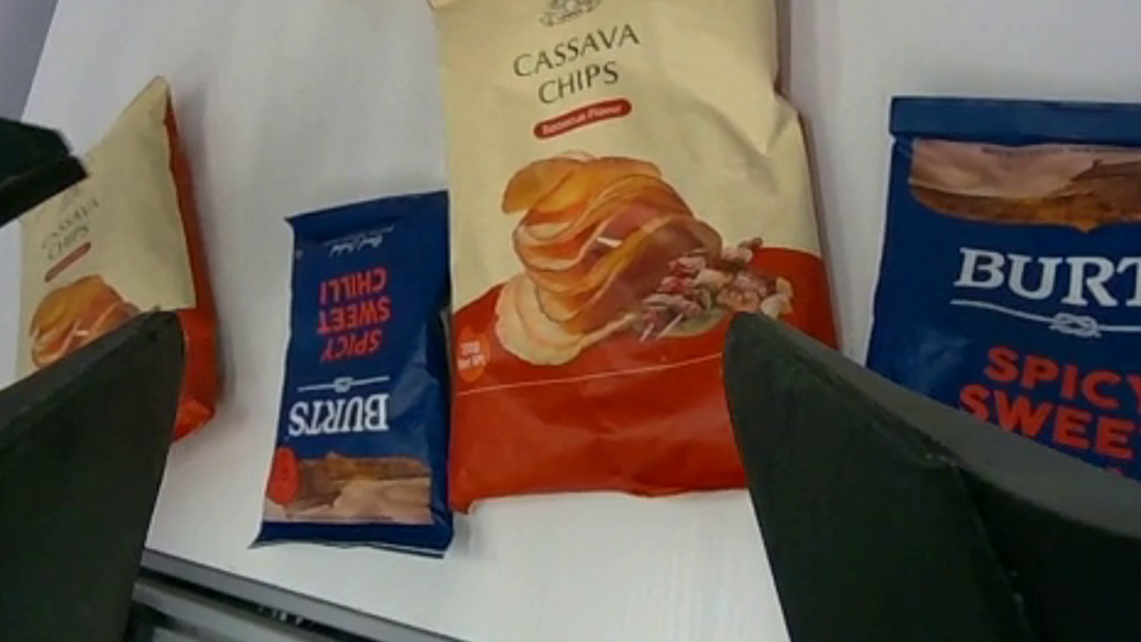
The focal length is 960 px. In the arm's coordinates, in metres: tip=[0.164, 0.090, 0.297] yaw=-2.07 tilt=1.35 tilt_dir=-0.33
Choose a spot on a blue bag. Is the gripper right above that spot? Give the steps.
Blue bag: pixel (1051, 292)
Where the gripper would land: (908, 506)
Offset right in the picture ~ 0.065 m
Offset up in the picture ~ 0.064 m
Picture right, in the arm's axes = (cos(yaw), sin(yaw)) = (cos(-2.07), sin(-2.07)) = (-0.479, -0.878)
Picture up, in the arm's axes = (-sin(yaw), cos(yaw)) = (0.878, -0.479)
Move = offset right * picture right + offset up * picture up = 0.065 * (-0.479, -0.878) + 0.064 * (0.878, -0.479) = (0.025, -0.088) m
New position = tip + move = (0.164, 0.090) + (0.025, -0.088) = (0.189, 0.002) m
Length of the move = sqrt(0.025**2 + (-0.088)**2) = 0.091 m
Lined up (within 0.02 m)? 0.091 >= 0.02, so no
